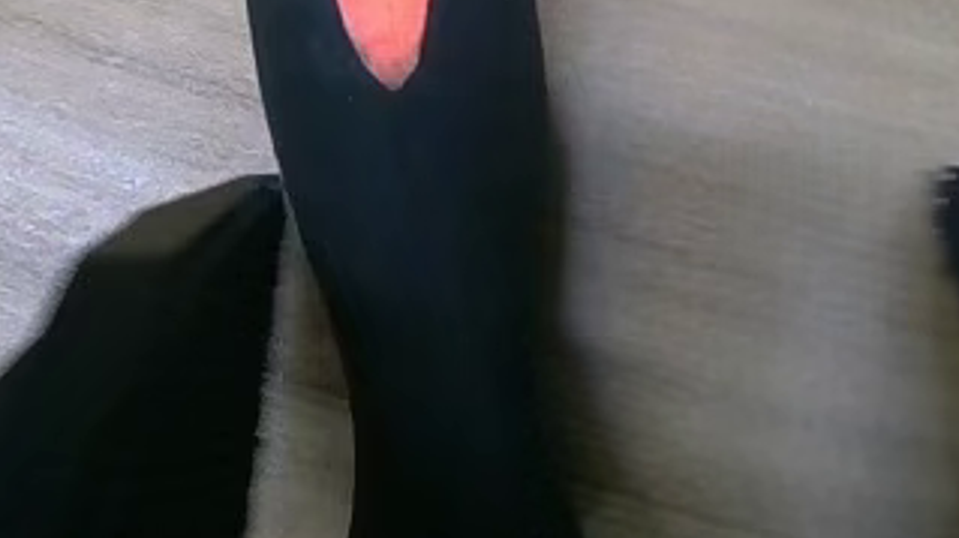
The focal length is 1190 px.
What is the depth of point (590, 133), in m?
0.11
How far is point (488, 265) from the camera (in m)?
0.09
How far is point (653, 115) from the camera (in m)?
0.11
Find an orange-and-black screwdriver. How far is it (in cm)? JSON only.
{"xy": [389, 127], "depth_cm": 9.2}
